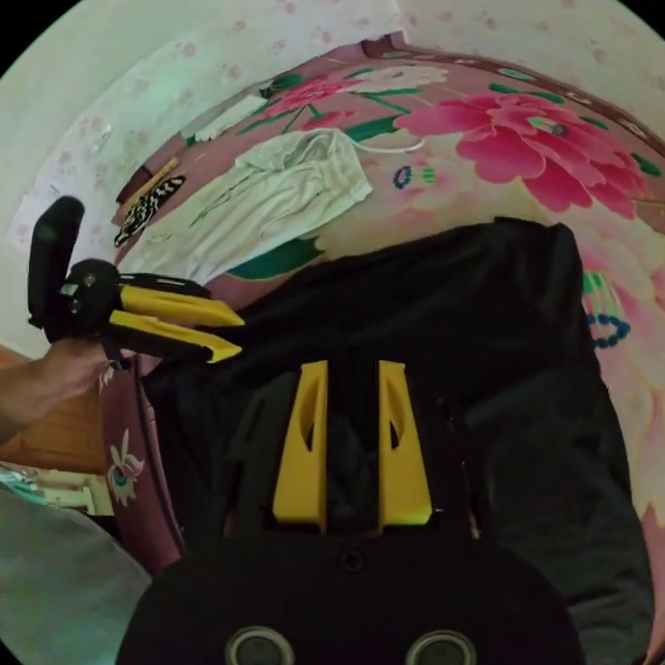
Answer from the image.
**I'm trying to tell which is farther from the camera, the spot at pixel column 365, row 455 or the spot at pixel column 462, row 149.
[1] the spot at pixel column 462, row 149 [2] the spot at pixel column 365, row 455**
[1] the spot at pixel column 462, row 149

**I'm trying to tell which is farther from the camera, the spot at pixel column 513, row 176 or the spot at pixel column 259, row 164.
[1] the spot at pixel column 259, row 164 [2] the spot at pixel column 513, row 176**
[1] the spot at pixel column 259, row 164

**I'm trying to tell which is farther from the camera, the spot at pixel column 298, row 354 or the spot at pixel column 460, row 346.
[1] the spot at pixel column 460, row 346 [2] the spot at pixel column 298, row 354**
[2] the spot at pixel column 298, row 354

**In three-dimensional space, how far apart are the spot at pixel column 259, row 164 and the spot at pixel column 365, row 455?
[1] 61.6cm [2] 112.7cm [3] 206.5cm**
[1] 61.6cm

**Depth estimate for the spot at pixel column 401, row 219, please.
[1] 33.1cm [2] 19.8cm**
[1] 33.1cm

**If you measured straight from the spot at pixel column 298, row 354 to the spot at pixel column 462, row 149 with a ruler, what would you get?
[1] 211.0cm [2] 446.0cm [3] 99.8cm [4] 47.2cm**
[4] 47.2cm

